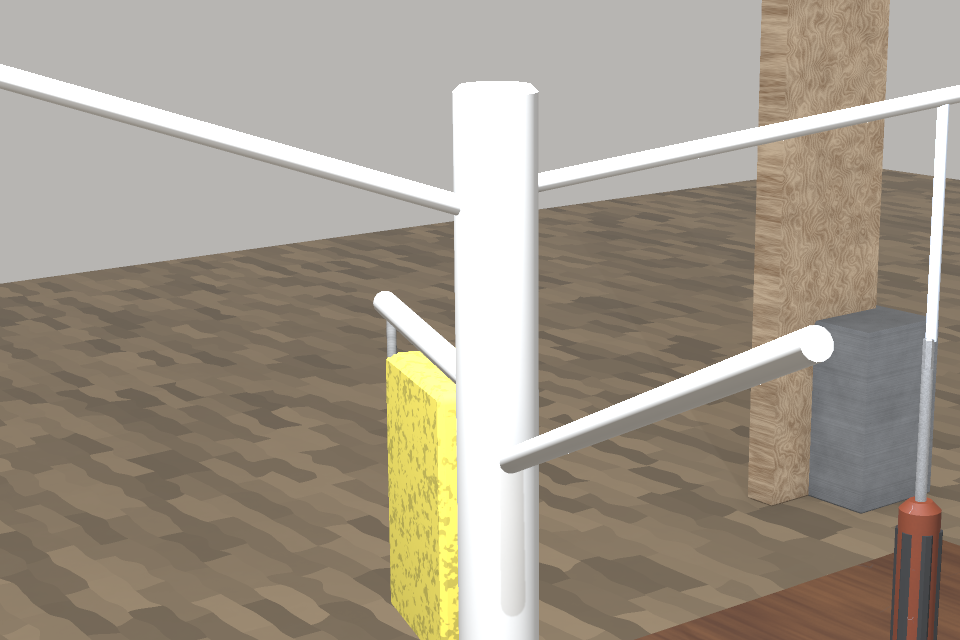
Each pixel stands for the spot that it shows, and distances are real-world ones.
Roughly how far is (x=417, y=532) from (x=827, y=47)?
2.227 meters

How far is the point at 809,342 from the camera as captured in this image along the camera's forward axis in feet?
1.113

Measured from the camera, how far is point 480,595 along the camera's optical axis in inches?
20.62

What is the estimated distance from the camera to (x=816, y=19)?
2679 mm

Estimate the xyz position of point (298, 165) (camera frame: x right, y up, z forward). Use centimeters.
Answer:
(-5.0, 4.3, 48.3)

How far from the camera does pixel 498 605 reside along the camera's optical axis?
0.523 meters

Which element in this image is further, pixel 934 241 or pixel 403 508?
pixel 403 508

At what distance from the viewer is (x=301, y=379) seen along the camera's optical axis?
3610 mm

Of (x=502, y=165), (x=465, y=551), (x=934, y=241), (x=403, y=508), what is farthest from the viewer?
(x=403, y=508)

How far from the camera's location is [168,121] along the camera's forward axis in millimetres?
468

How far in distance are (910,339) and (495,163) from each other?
2384 mm

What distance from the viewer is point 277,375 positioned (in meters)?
3.643

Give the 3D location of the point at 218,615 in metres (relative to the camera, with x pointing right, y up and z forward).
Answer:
(-0.360, -0.406, 2.408)

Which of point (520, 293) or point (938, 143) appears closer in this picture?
point (520, 293)

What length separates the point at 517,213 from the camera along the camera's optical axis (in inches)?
19.58

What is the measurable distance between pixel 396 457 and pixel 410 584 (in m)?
0.045

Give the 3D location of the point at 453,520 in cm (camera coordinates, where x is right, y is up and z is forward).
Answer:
(-0.9, -6.7, 58.1)

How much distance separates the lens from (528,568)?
52.5 centimetres

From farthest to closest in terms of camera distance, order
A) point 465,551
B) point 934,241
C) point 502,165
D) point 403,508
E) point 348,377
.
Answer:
point 348,377 → point 403,508 → point 934,241 → point 465,551 → point 502,165

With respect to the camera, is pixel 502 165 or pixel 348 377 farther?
pixel 348 377

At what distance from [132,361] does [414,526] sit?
3237mm

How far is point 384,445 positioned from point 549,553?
0.614m

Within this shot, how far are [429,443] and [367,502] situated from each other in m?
2.297
